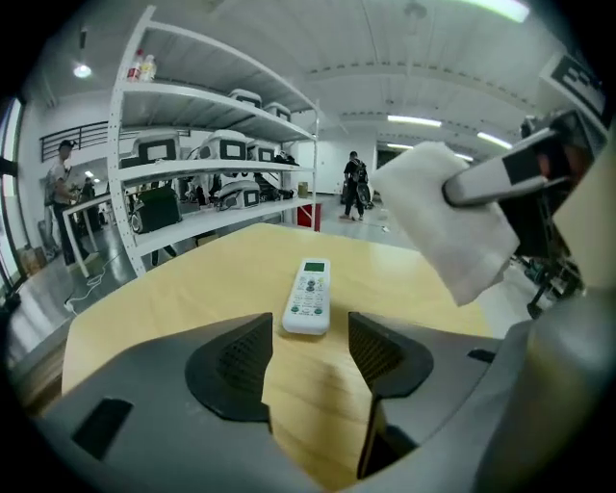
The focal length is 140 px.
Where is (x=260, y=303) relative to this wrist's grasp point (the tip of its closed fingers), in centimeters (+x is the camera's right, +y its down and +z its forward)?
(-7.5, 2.6, 7.0)

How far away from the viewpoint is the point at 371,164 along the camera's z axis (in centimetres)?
432.6

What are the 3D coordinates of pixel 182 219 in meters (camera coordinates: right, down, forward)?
(-0.925, -0.182, 0.837)

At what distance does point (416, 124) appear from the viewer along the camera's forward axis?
9.303 ft

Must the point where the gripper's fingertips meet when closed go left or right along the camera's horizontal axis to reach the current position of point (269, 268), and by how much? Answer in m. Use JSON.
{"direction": "left", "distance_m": 0.082}

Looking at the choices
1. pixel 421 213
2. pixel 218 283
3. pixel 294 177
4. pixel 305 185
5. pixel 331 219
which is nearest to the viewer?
pixel 421 213

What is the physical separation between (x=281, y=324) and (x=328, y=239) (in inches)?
9.93

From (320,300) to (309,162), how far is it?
5842 mm

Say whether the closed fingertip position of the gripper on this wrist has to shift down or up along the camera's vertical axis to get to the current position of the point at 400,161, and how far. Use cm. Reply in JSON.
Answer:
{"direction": "up", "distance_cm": 13.2}

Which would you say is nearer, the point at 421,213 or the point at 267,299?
the point at 421,213

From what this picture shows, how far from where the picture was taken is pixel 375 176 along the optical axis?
0.131 meters

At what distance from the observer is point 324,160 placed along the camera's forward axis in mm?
4859

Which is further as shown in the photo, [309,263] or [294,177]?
[294,177]

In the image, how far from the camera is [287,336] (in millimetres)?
138

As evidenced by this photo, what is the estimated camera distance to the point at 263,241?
362 mm

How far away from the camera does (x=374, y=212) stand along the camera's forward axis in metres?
4.160

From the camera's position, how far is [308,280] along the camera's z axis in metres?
0.189

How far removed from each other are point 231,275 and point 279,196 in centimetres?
160.9

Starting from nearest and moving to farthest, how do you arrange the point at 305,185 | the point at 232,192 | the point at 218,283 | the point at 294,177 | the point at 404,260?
the point at 218,283 → the point at 404,260 → the point at 232,192 → the point at 294,177 → the point at 305,185

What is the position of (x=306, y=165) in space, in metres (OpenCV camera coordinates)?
(-0.167, -3.027, 5.132)

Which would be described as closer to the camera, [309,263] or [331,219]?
[309,263]

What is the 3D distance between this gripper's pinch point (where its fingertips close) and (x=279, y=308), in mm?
84

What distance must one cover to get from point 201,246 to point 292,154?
2.057 meters

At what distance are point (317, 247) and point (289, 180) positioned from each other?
2.018 m

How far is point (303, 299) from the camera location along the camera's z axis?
159 millimetres

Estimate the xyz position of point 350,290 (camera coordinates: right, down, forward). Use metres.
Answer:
(0.058, 0.067, 0.201)

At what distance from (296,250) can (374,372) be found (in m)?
0.266
